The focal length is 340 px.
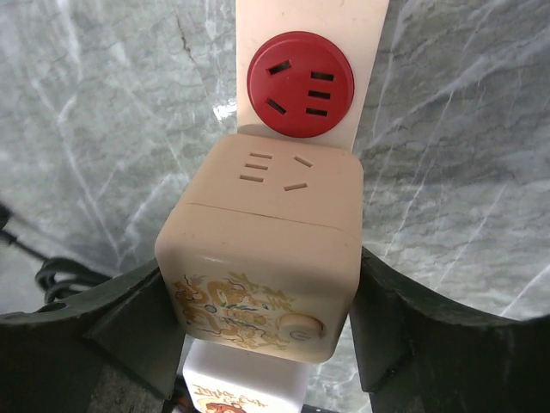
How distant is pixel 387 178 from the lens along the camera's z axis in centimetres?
16.3

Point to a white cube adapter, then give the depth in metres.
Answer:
(241, 387), 0.145 metres

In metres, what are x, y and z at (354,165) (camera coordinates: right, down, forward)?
(0.025, -0.014, 0.117)

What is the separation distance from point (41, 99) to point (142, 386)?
0.628 feet

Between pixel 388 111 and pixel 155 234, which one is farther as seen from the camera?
pixel 155 234

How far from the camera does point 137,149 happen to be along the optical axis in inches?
8.01

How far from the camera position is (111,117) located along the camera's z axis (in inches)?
7.61

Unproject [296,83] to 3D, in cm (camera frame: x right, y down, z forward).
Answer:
(0.5, -4.0, 11.2)

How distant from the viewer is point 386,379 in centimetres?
8.6

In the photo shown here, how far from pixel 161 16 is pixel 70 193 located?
0.560 feet

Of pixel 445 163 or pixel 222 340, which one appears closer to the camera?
pixel 222 340

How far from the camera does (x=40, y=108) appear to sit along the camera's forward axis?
207 mm

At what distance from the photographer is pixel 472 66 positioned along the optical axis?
0.12 m

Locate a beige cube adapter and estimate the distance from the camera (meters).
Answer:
(262,249), 0.091 meters

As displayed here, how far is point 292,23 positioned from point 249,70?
0.066ft

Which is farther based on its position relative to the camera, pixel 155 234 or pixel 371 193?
pixel 155 234

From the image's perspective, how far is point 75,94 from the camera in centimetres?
19.1

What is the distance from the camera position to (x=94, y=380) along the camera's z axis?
69 millimetres

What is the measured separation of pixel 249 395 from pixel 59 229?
9.67 inches
